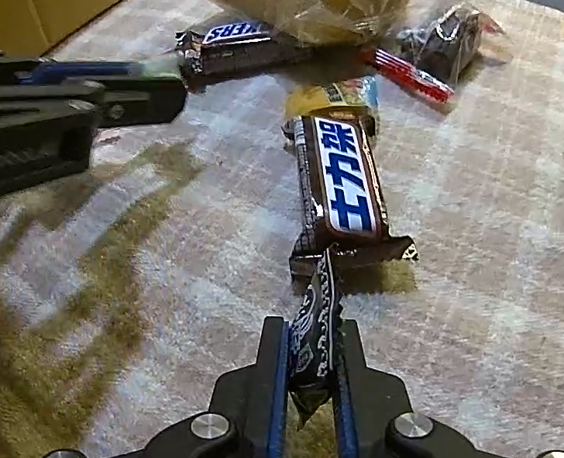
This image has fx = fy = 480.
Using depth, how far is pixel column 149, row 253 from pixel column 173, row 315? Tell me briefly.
~29 mm
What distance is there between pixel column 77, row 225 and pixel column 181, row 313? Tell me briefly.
Estimated: 64 mm.
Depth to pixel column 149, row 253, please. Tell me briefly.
Depth: 173 mm.
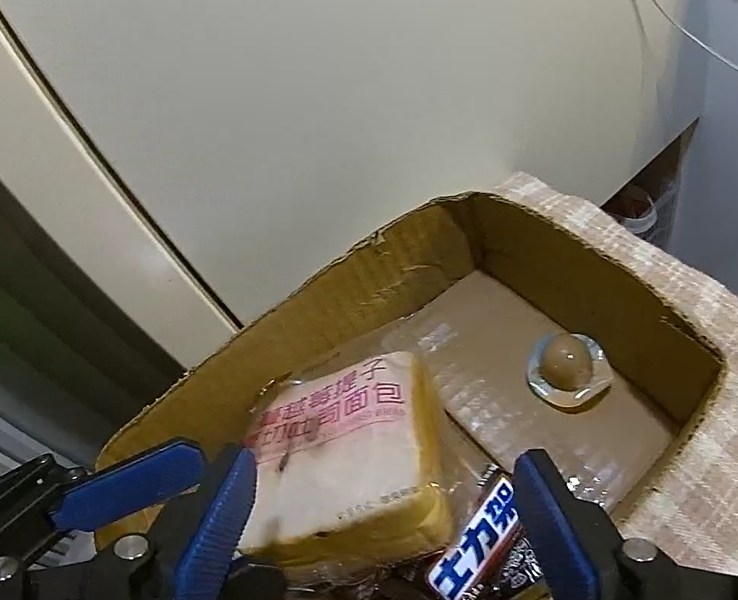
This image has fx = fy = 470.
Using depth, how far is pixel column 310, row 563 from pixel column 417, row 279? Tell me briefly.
~162 mm
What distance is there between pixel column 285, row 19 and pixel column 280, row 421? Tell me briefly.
Estimated: 189 mm.
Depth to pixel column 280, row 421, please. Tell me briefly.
Depth: 195 mm.
